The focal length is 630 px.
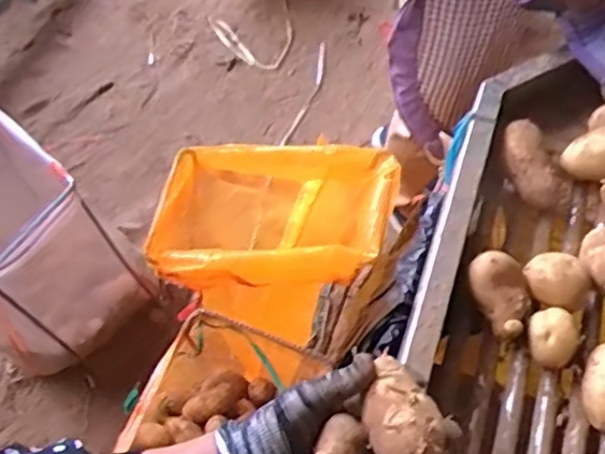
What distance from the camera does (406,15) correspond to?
894mm

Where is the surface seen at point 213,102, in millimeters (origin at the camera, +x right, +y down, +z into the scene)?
(-234, -325, 1651)

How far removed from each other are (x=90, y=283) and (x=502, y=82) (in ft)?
2.584

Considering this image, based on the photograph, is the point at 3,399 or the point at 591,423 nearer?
the point at 591,423

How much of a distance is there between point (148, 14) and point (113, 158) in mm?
517

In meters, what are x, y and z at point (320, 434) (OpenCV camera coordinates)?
(0.013, 0.143, 0.437)

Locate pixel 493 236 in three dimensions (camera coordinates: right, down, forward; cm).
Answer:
(20.4, 1.0, 67.7)

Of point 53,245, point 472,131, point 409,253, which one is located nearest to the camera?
point 472,131

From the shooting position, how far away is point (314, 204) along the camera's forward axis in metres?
1.067

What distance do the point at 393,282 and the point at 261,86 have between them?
102.5 cm

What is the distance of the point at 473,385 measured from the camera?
588 millimetres

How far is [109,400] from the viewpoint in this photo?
1.272 m

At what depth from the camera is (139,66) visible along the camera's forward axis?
5.410 feet

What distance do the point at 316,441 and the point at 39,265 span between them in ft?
2.935

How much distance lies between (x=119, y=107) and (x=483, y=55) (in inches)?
37.95

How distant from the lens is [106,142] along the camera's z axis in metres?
1.537

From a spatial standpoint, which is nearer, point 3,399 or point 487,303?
point 487,303

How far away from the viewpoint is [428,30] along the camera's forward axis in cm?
91.8

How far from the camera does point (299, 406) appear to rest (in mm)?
437

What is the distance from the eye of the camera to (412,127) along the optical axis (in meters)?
1.083

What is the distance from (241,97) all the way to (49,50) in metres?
0.496

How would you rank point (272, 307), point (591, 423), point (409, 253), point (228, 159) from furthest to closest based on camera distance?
point (272, 307), point (228, 159), point (409, 253), point (591, 423)

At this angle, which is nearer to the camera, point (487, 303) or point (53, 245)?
point (487, 303)
